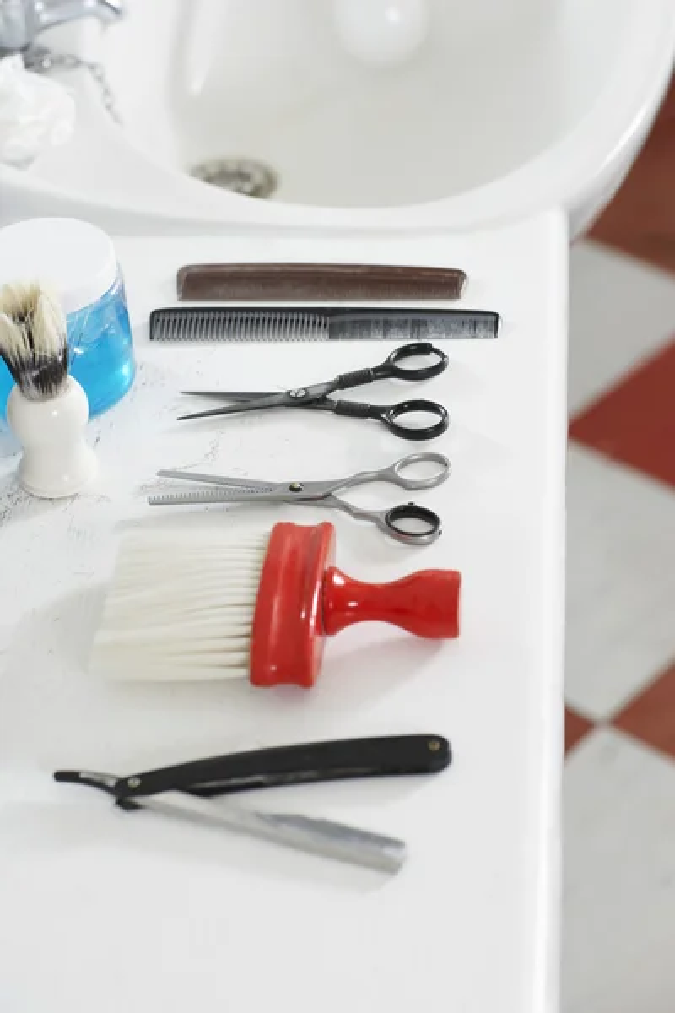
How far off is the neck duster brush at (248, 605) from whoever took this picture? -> 899mm
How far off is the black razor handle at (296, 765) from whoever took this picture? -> 856mm
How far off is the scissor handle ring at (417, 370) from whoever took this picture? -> 1036mm
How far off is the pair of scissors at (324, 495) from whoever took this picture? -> 972mm
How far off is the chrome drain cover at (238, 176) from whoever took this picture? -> 1387mm
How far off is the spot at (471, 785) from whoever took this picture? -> 855mm
